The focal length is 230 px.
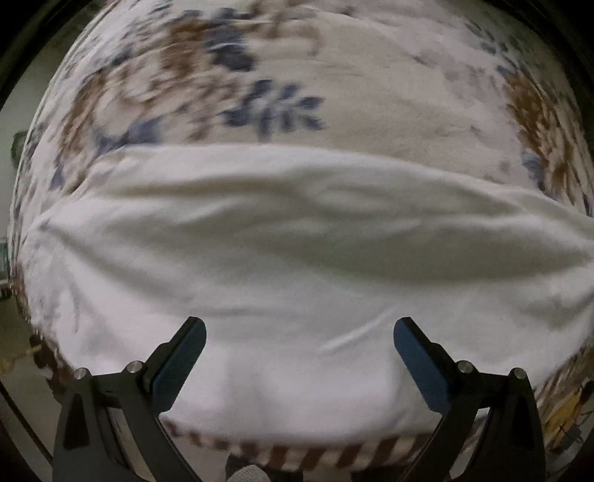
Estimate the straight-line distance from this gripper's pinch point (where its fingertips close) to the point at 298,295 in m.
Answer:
0.077

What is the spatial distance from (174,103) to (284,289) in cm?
30.8

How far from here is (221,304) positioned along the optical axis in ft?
0.708

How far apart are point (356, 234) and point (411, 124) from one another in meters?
0.143

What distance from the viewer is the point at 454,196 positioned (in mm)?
201

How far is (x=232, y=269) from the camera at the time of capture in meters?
0.219

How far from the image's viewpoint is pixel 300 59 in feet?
0.697

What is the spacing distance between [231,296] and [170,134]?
237 mm

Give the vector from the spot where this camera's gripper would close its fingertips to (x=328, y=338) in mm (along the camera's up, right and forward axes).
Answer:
(-48, 27, 71)

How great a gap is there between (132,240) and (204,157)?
0.486 feet

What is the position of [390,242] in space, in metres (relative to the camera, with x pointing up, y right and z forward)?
(0.008, 0.089, 0.210)

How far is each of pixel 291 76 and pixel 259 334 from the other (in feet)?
0.969

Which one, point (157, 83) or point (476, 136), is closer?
point (476, 136)

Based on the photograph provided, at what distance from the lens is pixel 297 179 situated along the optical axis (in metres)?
0.217

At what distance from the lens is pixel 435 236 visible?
0.676 ft

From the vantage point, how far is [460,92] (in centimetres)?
18.4

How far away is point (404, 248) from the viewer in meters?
0.209

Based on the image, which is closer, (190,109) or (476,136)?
(476,136)

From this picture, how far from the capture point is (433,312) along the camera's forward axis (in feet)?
0.640

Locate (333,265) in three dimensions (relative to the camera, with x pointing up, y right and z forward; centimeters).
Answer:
(-1.4, 3.1, 20.9)

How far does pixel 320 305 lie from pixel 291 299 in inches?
1.08

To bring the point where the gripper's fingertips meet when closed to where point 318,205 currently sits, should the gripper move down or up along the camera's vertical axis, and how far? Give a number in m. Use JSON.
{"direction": "up", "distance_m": 0.077}

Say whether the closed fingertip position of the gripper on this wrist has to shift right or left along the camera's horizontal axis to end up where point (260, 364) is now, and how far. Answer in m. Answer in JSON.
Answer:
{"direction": "left", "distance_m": 0.039}

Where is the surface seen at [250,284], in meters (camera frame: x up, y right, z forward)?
(-0.033, -0.048, 0.214)
